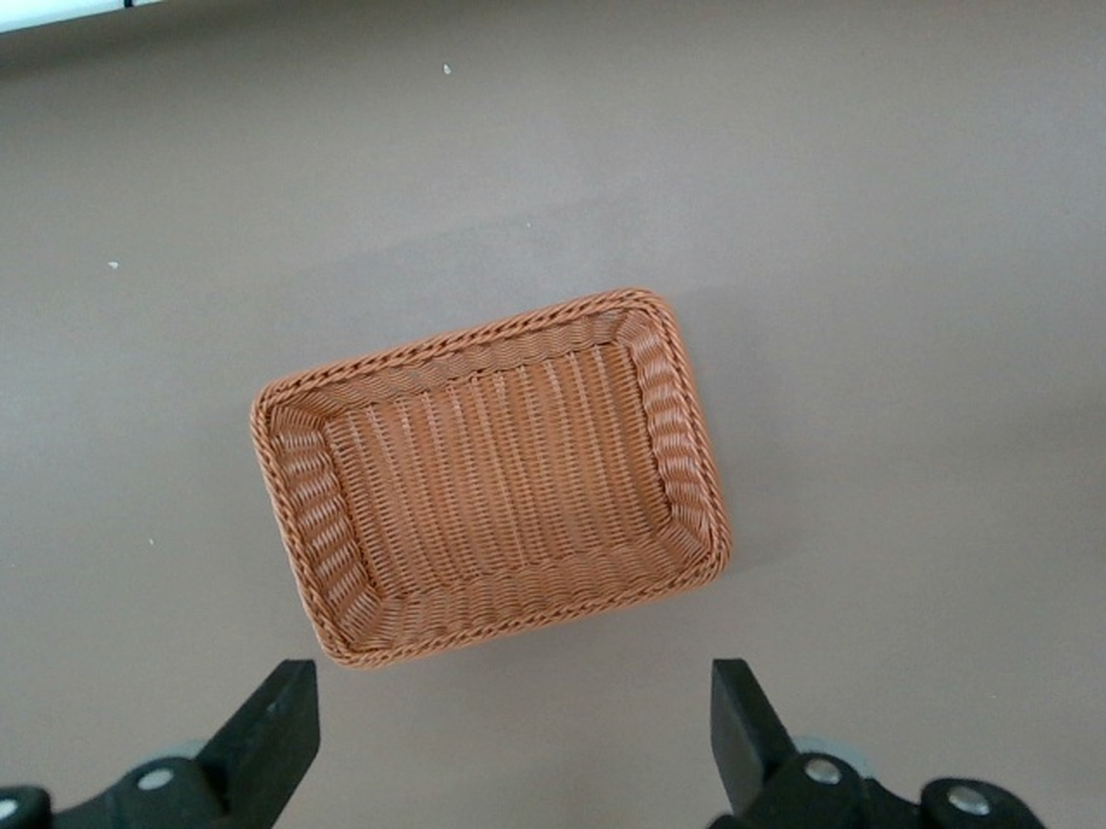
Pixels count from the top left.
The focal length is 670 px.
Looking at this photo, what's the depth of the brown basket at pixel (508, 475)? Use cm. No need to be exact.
Somewhere near 58 centimetres.

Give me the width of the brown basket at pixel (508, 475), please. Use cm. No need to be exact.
Just about 24 centimetres.

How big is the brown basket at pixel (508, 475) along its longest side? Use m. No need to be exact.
About 0.34 metres.

